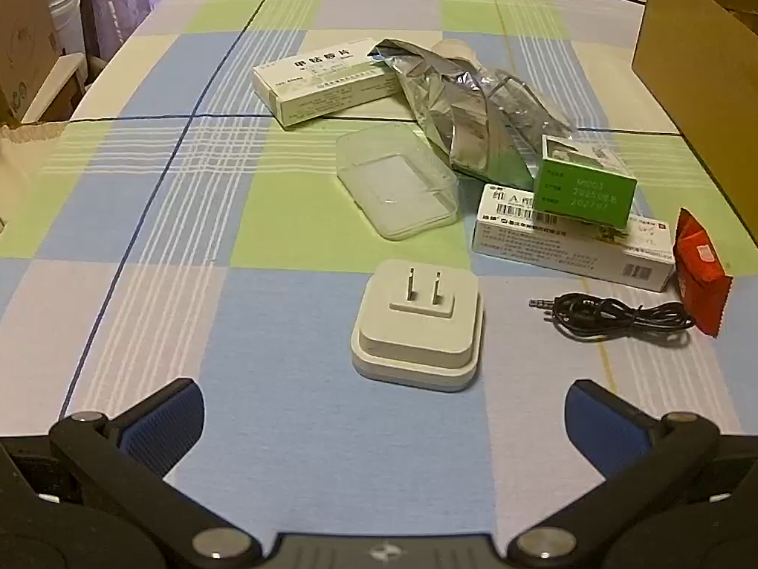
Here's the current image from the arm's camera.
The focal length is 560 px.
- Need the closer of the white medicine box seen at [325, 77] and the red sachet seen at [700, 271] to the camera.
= red sachet
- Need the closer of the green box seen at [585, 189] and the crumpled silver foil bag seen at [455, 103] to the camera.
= green box
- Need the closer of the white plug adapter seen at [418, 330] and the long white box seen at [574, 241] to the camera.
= white plug adapter
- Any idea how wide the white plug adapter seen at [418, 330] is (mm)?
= 62
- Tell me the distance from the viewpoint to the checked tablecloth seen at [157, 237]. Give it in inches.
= 13.6
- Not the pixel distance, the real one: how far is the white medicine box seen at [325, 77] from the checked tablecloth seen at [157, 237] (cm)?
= 19.4
